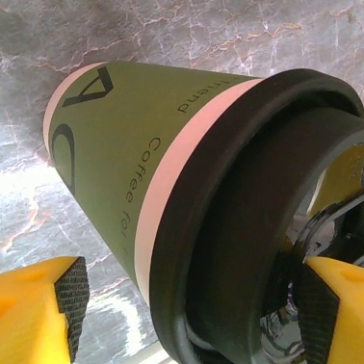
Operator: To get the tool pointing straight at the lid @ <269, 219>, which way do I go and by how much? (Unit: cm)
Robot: right by 1.6, up by 2.3
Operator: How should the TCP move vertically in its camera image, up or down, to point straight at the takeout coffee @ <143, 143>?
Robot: up
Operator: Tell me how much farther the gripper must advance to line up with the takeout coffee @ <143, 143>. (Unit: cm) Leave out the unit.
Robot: 1.9
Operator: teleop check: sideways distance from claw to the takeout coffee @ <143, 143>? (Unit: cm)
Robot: left by 1.3
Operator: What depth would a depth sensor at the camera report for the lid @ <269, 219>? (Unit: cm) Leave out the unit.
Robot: 7.6
